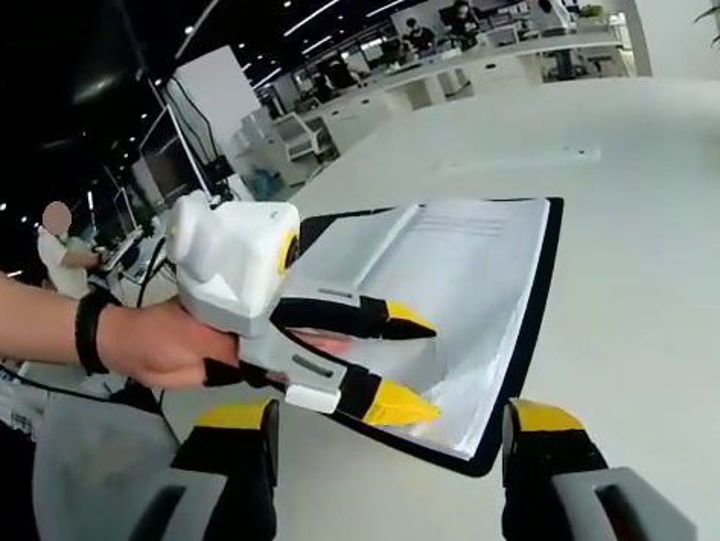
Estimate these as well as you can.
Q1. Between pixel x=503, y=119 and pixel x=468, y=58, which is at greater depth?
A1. pixel x=468, y=58

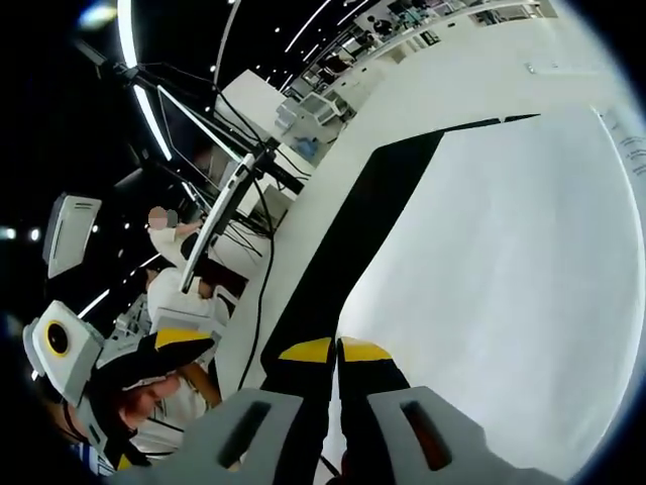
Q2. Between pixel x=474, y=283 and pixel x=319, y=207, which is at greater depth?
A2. pixel x=319, y=207

